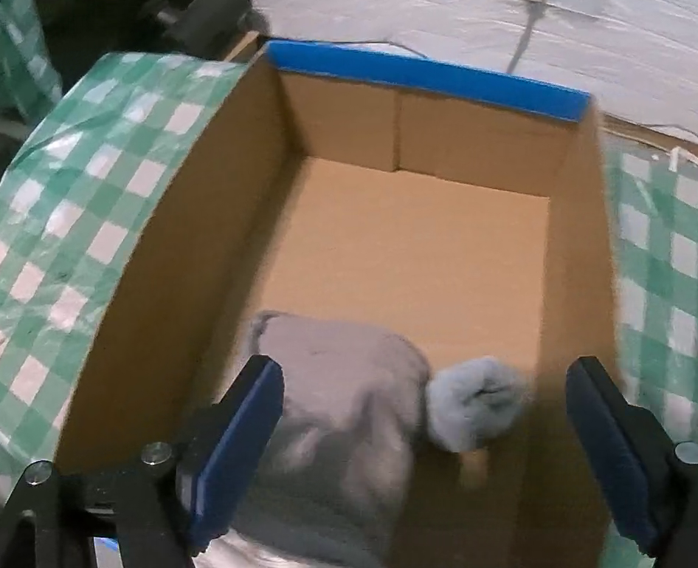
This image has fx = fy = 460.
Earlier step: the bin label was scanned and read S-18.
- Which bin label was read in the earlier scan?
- The bin label read was S-18.
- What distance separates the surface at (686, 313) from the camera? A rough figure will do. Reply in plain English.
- The estimated depth of the surface at (686, 313) from the camera is 0.27 m.
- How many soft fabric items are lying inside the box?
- There are two soft fabric items inside the box.
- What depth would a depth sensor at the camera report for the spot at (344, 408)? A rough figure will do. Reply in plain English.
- The camera depth at the spot at (344, 408) is 0.18 m.
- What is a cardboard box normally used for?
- It is normally used for storing or carrying things.
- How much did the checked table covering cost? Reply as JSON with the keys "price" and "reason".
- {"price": null, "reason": "The photo doesn't show what the checked covering cost, so I can't tell."}
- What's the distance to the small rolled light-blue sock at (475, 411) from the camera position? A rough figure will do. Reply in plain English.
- Seen from the camera, the small rolled light-blue sock at (475, 411) lies at a depth of 0.22 m.
